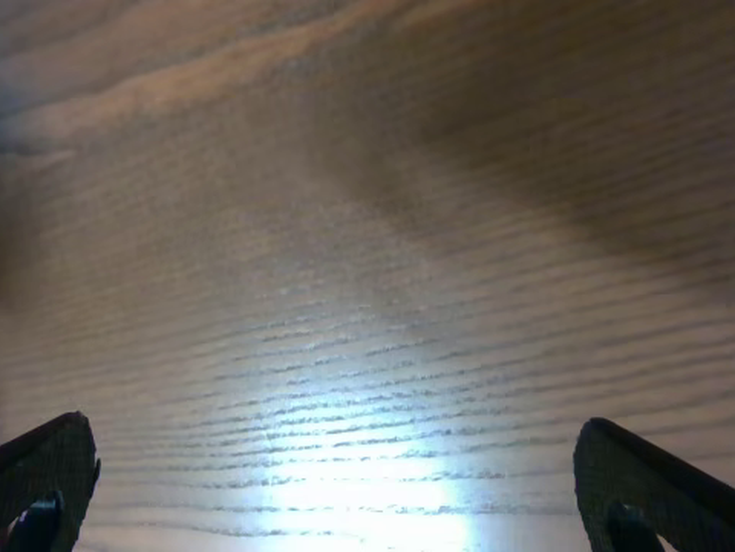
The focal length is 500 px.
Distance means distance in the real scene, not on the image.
Point column 527, row 124 to point column 711, row 82, how far? A rough figure will do. Spell it out.
Answer: Forty-eight millimetres.
Order point column 26, row 184 and point column 484, row 192 by distance to the camera: which is closest?
Answer: Point column 484, row 192.
If I'm looking through this camera, how far away is point column 527, row 124? A rough figure will do. Spell it out.
Answer: One hundred fifty-six millimetres.
is point column 103, row 422 more distant from the lens than point column 555, row 36
Yes or no?
Answer: Yes.
Compare the depth of point column 711, row 82 and point column 43, row 45; which is closer to the camera?
Answer: Point column 711, row 82.
